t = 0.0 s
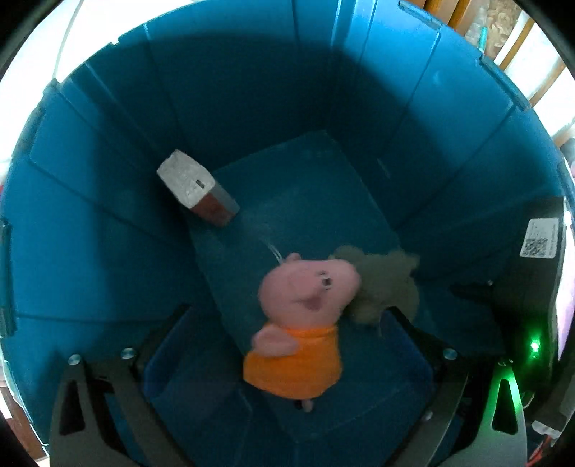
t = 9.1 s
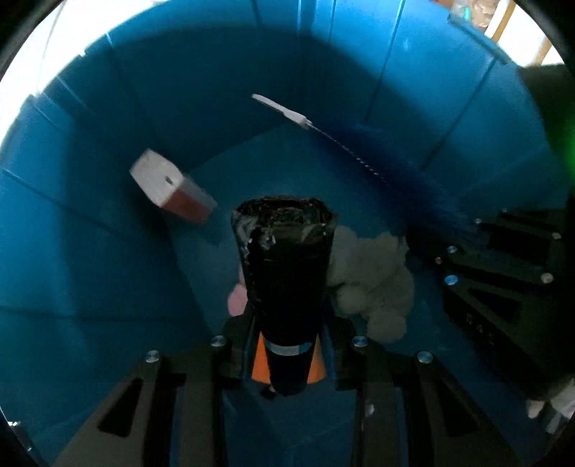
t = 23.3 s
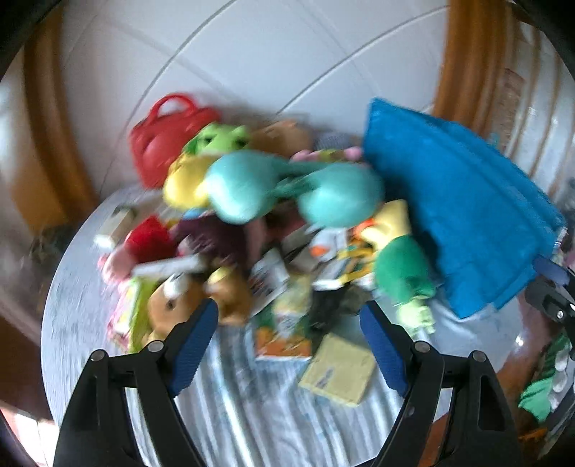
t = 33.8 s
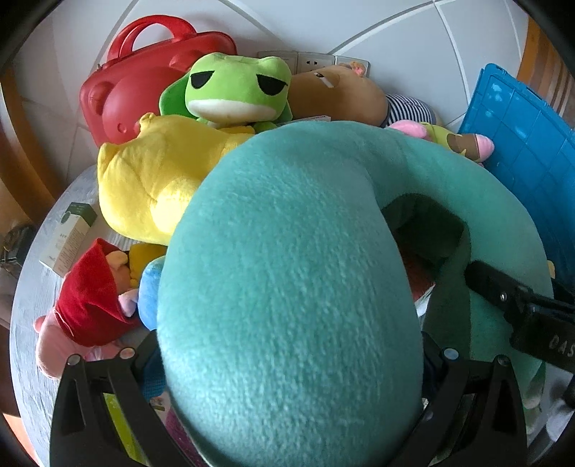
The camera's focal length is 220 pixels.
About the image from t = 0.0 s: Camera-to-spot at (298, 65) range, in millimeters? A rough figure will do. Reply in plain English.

The camera is 242 millimeters from the spot at (298, 65).

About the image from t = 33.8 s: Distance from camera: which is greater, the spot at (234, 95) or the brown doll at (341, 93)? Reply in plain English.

The brown doll at (341, 93), I'd say.

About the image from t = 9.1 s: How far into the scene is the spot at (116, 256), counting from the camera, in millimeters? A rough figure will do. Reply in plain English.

I'd estimate 170 millimeters.

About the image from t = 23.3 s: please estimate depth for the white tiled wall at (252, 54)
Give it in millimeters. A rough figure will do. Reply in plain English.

The camera is 519 millimeters from the white tiled wall at (252, 54).

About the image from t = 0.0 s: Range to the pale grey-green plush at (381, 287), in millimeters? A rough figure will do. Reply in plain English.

270 millimeters.

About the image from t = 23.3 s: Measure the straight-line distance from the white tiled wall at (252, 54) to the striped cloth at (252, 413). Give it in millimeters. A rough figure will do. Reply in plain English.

About 905 millimeters.

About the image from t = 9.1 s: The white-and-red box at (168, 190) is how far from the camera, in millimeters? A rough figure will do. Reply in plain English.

About 224 millimeters.

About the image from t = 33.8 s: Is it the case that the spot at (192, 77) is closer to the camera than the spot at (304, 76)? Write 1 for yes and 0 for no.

1

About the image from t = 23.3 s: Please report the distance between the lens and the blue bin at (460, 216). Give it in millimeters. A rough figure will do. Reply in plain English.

I'd estimate 315 millimeters.

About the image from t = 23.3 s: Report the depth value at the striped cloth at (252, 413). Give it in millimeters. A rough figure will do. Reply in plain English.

260 millimeters from the camera.

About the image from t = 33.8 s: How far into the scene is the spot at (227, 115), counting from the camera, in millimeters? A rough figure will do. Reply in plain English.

It's 221 millimeters away.

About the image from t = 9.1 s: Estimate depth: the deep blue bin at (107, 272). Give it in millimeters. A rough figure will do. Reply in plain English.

147 millimeters from the camera.

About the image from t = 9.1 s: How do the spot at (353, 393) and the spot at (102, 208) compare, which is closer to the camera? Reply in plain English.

The spot at (102, 208) is nearer the lens.

